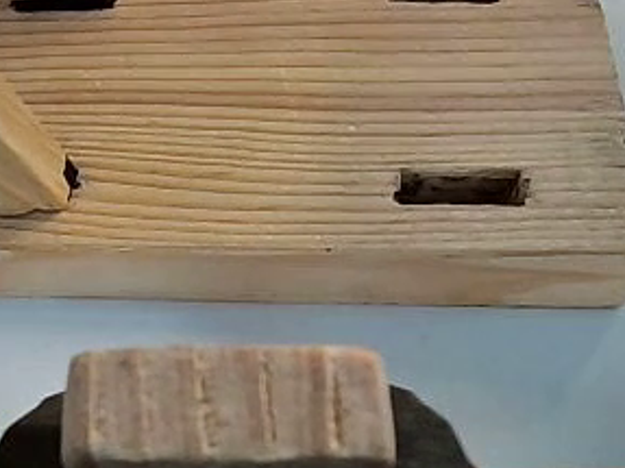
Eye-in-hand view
distance from camera to the spot at [521, 449] (metres) = 0.170
camera range to the spot at [218, 212] (metres) = 0.187
the spot at [377, 170] or the short crossbar at [229, 416] farther away = spot at [377, 170]
farthest of the spot at [545, 18] and the spot at [162, 153] = spot at [545, 18]
